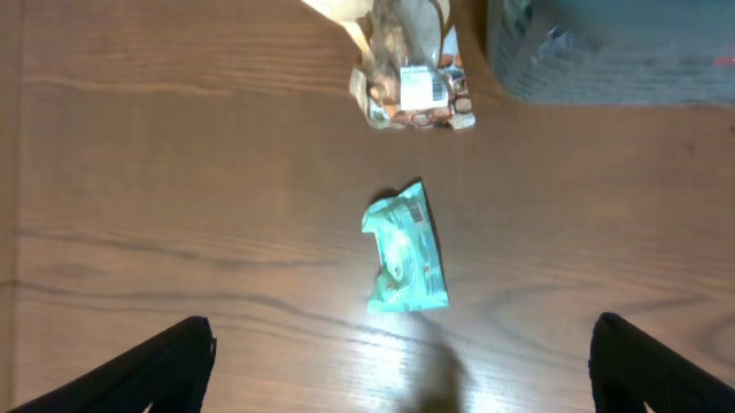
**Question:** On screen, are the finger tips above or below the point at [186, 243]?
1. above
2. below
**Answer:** 2.

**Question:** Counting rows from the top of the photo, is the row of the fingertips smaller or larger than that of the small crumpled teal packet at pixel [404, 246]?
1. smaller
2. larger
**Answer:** 2.

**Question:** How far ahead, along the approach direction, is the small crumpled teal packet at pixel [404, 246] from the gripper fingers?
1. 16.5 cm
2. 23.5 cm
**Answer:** 2.

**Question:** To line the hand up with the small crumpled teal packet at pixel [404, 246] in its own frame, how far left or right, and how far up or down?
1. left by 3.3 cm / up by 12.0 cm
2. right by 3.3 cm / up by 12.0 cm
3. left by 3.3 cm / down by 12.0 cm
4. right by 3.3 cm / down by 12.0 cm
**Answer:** 4.

